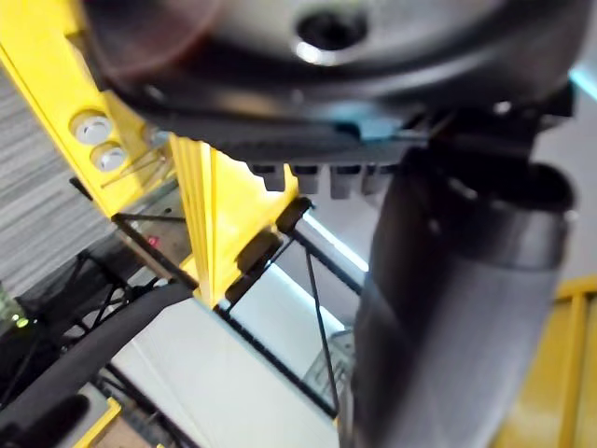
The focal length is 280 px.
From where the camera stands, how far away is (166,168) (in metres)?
1.12

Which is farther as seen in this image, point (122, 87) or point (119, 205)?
point (119, 205)

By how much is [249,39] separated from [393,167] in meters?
0.05

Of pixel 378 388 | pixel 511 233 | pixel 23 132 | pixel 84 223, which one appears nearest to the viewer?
pixel 511 233

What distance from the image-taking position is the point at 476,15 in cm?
3.8

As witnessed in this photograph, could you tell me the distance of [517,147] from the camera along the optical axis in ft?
0.15

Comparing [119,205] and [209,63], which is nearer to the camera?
[209,63]

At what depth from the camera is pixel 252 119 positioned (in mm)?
50

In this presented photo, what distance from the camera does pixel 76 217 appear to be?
1.20 m

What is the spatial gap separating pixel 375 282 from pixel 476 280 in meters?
0.02

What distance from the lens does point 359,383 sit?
0.07 metres

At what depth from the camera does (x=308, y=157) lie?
2.58 inches

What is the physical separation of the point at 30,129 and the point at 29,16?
0.47 meters

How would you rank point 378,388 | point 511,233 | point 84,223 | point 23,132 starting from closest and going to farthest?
point 511,233, point 378,388, point 23,132, point 84,223

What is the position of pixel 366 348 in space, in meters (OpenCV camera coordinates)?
(0.013, 0.025, 0.065)

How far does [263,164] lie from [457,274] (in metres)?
0.06

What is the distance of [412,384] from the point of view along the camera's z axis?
0.184ft

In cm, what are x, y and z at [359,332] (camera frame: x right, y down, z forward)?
(1.2, 2.3, 6.9)

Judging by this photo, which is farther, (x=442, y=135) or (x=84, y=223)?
(x=84, y=223)

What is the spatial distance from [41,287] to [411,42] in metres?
1.79

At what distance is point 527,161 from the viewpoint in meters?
0.05

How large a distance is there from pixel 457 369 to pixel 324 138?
0.05 meters

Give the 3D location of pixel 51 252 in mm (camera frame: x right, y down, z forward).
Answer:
(-1129, 51, 1212)
